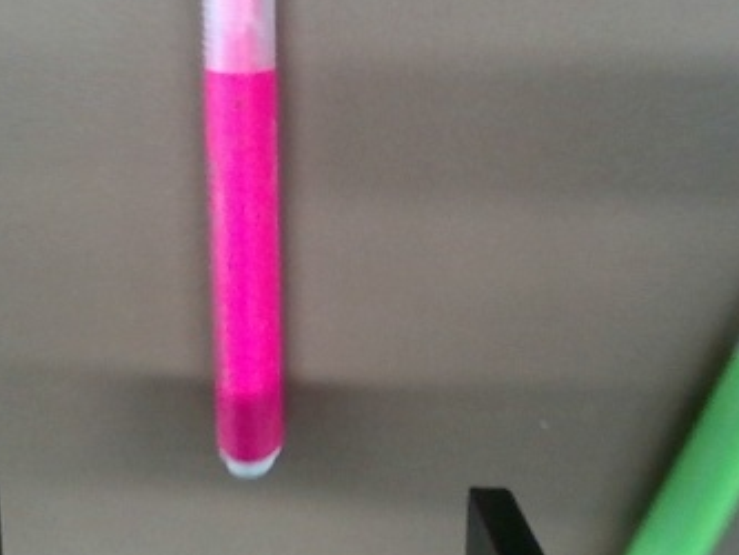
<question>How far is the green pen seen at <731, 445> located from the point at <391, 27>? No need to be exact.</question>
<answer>12 cm</answer>
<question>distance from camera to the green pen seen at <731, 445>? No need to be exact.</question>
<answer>21 cm</answer>
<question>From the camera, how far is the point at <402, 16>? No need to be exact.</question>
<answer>18 cm</answer>
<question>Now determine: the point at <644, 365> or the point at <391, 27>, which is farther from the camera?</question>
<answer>the point at <644, 365></answer>
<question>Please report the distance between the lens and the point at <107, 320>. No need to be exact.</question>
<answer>21 cm</answer>
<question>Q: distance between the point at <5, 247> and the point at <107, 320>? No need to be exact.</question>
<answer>3 cm</answer>
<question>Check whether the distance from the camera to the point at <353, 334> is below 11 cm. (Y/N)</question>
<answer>N</answer>
